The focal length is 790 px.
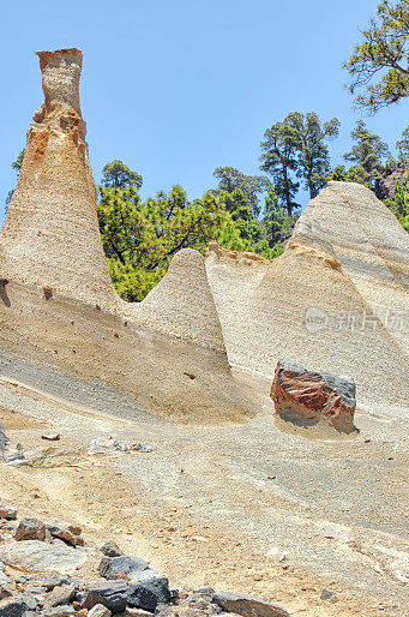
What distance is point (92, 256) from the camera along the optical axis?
14441 millimetres

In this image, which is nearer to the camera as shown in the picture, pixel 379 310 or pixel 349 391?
pixel 349 391

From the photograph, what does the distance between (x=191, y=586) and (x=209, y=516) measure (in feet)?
6.15

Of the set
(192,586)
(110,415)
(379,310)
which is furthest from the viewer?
(379,310)

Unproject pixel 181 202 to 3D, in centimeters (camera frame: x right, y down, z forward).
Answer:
(-85, -394, 2925)

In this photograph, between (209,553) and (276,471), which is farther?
(276,471)

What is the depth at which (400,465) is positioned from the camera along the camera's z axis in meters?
11.9

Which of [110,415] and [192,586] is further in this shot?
[110,415]

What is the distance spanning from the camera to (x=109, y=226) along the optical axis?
27.1 meters

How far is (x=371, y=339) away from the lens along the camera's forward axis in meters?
18.8

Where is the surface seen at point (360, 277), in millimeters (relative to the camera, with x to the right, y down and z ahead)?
(4193, -821, 21354)

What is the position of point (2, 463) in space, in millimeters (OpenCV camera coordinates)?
(-2597, 2002, 10017)

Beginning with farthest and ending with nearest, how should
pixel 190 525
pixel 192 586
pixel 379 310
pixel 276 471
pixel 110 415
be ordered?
pixel 379 310 > pixel 110 415 > pixel 276 471 > pixel 190 525 > pixel 192 586

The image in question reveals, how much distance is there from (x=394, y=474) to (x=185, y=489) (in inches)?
130

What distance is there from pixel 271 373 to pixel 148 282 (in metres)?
6.80

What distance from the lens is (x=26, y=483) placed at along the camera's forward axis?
9.43 metres

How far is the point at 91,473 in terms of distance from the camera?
10081 mm

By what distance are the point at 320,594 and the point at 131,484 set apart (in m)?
3.32

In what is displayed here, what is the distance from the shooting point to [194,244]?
93.5ft

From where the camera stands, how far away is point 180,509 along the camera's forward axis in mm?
9128

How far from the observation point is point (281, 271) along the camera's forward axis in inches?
785

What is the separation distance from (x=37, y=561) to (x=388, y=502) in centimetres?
509

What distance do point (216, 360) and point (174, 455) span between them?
12.3 feet
